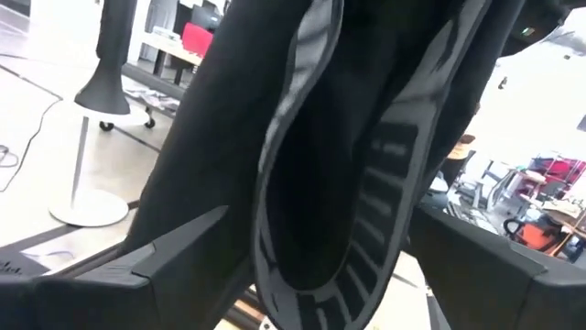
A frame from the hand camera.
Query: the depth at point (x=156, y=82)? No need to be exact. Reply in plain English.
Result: Estimated at 2.6 m.
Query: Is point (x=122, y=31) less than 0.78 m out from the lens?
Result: no
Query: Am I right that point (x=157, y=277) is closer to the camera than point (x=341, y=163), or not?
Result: yes
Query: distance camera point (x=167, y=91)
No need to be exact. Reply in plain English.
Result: Its depth is about 2.6 m.
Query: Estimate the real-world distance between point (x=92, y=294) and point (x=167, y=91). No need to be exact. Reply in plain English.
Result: Somewhere around 2.9 m.
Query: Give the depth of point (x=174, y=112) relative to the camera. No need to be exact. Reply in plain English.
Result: Depth: 2.8 m.
